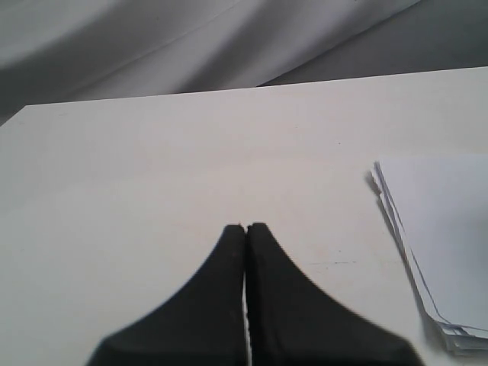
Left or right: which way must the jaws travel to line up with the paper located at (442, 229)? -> right
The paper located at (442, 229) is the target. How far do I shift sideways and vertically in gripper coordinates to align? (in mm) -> right by 176, down by 100
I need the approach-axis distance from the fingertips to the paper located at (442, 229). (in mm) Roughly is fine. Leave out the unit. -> 195
